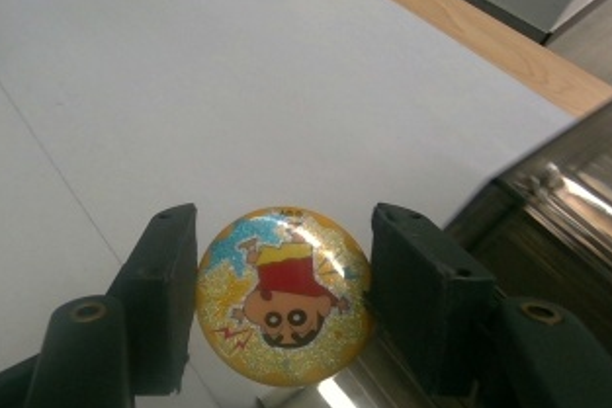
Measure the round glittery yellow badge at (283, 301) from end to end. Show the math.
True span ≈ 3.6 cm
Endpoints: (283, 207), (283, 385)
Apparent span = 385 − 207 = 178 px
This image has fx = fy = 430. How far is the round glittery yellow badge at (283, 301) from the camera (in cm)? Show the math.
Depth = focal length × true span / apparent span = 430 × 3.6 / 178 = 8.7 cm
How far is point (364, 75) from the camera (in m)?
0.30
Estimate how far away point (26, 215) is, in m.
0.21
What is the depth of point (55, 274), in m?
0.20
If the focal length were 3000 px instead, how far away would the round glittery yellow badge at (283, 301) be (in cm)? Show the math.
Depth = focal length × true span / apparent span = 3000 × 3.6 / 178 = 60.7 cm
